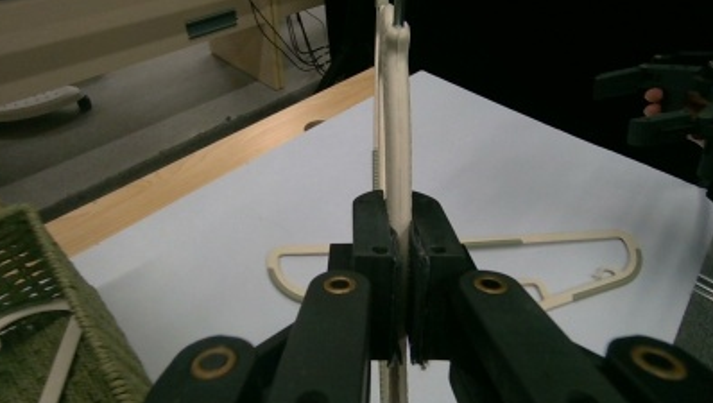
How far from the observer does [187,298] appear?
381 millimetres

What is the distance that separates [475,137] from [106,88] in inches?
73.99

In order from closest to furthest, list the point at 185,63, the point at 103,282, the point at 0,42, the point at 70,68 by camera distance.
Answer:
the point at 103,282 → the point at 0,42 → the point at 70,68 → the point at 185,63

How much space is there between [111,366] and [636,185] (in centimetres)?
61.3

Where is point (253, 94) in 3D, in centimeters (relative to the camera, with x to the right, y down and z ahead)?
(-48.3, -50.4, 181.4)

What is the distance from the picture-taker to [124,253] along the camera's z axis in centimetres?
41.6

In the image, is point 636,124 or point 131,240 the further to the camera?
point 131,240

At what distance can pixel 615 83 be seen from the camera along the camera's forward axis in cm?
39.0

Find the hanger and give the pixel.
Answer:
[395,120]

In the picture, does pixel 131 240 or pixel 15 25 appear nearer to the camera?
pixel 131 240

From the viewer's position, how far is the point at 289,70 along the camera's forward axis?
6.394 ft

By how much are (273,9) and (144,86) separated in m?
0.749

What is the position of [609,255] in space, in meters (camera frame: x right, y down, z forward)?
(0.285, 0.060, 0.437)

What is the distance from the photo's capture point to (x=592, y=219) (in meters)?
0.477

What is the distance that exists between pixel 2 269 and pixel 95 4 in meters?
1.208

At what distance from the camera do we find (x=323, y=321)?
62 millimetres

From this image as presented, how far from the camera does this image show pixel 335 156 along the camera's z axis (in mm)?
546

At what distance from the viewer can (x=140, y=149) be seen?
150.2 centimetres
